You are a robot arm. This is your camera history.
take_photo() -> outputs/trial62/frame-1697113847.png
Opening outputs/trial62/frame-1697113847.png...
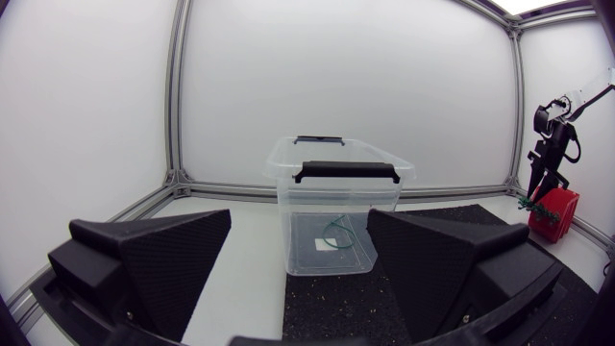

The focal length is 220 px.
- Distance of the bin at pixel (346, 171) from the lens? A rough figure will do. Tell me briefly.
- 23 cm, roughly.
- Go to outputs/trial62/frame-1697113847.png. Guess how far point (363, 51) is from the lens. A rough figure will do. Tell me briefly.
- Close to 57 cm.
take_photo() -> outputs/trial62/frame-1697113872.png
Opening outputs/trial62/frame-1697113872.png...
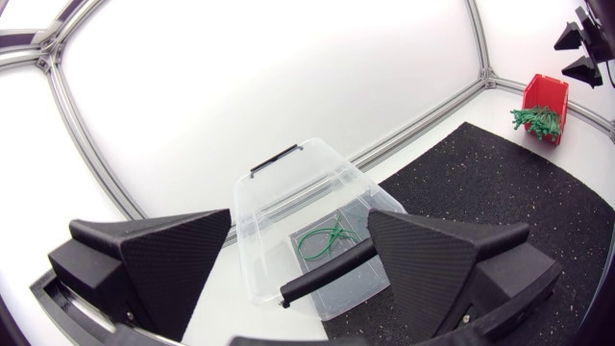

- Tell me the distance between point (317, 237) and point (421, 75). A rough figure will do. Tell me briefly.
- Approximately 56 cm.
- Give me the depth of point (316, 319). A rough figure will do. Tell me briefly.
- 29 cm, roughly.
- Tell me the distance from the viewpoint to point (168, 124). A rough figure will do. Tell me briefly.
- The depth is 45 cm.
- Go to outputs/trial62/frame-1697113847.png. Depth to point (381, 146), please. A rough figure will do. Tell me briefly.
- Its depth is about 62 cm.
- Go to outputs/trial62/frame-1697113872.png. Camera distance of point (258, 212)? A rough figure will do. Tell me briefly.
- 42 cm, roughly.
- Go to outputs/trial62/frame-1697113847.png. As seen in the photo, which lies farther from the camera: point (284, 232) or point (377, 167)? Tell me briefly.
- Looks like point (284, 232).
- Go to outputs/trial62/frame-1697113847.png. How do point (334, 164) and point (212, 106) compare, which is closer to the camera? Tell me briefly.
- Looks like point (334, 164).
